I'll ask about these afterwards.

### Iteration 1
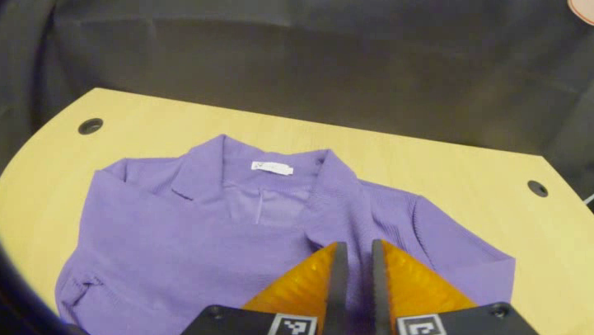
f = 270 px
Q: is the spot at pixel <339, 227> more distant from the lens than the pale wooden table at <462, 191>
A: No.
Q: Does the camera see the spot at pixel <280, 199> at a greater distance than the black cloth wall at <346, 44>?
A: No.
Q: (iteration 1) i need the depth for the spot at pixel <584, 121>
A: The camera is 0.34 meters from the spot at pixel <584, 121>.

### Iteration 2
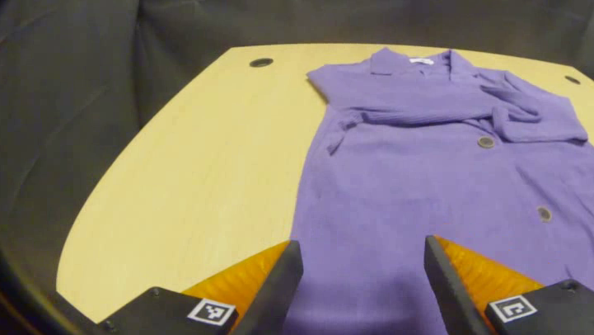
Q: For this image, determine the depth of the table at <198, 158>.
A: Roughly 0.35 meters from the viewpoint.
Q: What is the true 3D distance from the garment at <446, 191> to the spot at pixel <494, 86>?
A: Close to 0.33 meters.
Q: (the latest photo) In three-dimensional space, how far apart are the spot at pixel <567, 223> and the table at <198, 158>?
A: Just about 0.47 meters.
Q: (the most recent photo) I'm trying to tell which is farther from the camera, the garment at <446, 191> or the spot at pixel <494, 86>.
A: The spot at pixel <494, 86>, it's more distant.
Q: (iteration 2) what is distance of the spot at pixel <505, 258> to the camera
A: The spot at pixel <505, 258> sits about 0.18 meters away.
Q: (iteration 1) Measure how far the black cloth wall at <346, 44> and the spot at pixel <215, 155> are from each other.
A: 0.28 meters or so.
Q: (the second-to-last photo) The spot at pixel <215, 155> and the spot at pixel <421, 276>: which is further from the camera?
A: The spot at pixel <215, 155> is the farther one.
